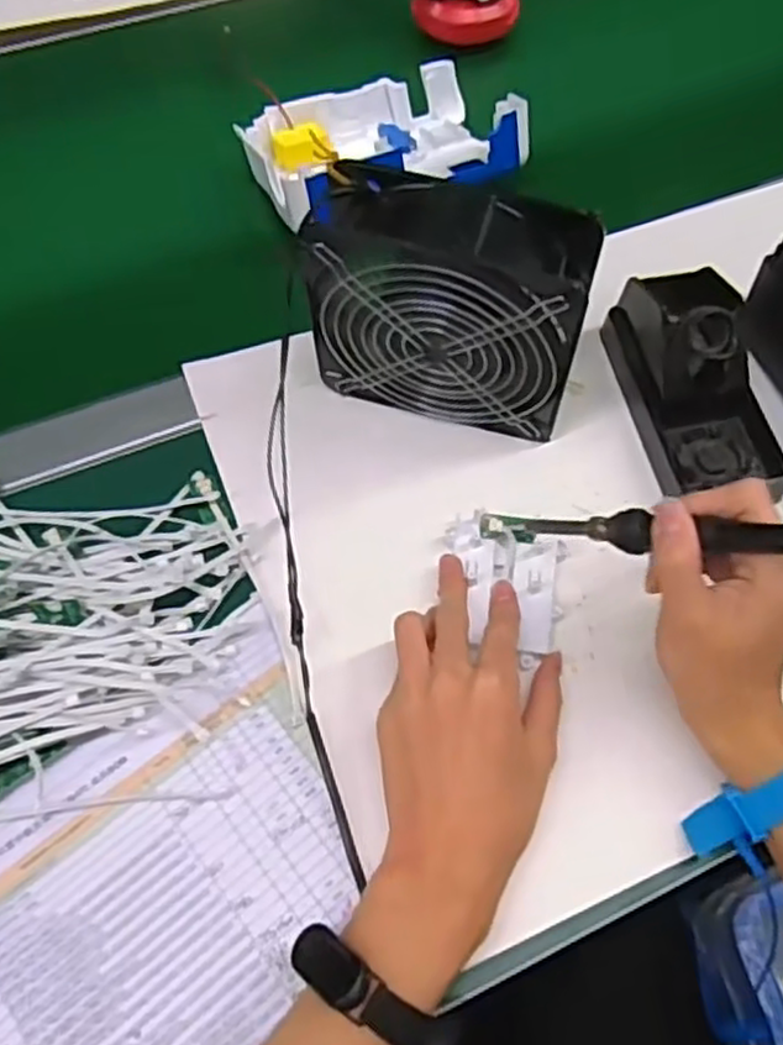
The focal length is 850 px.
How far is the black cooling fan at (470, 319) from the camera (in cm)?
49.1
